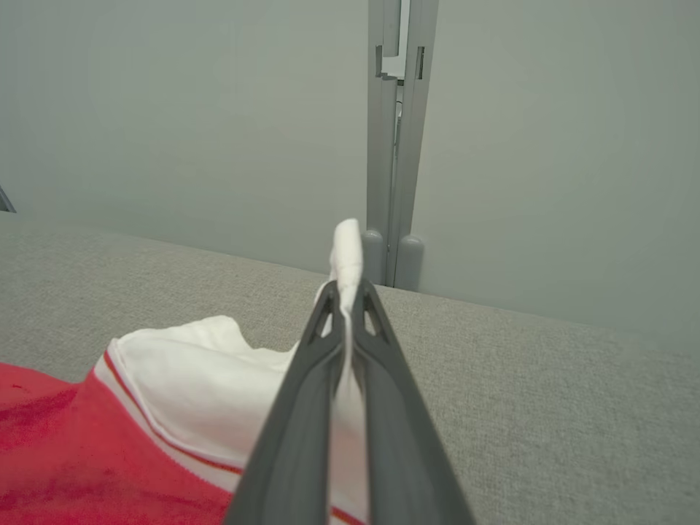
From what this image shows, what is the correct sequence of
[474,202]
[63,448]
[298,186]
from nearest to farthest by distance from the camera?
[63,448] → [474,202] → [298,186]

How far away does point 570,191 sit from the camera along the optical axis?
451mm

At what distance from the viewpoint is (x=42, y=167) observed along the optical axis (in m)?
0.74

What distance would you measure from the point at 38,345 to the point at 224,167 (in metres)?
0.42

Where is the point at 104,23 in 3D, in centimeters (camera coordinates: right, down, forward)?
(-36.5, -35.7, 50.5)

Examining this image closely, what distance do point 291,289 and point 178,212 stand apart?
50.5 centimetres

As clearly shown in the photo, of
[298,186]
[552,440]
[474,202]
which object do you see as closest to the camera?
[552,440]

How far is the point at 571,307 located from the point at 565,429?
414 mm

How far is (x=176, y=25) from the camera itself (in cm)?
47.7

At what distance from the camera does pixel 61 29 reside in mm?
530

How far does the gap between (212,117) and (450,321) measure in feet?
1.57

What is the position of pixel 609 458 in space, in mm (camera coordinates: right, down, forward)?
(132, 99, 182)

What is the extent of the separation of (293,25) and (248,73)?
3.65 inches

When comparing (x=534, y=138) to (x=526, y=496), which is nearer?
(x=526, y=496)

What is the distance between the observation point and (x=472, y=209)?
0.51 meters

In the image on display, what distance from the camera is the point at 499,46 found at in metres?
0.39

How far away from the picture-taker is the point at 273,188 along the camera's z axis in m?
0.59

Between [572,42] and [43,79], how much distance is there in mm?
815

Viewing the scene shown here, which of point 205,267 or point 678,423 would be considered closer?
point 678,423

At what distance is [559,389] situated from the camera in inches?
8.53

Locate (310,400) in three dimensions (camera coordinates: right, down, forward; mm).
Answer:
(-7, 25, 66)

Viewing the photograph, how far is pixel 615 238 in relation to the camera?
0.47 metres

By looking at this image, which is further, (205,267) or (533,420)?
(205,267)
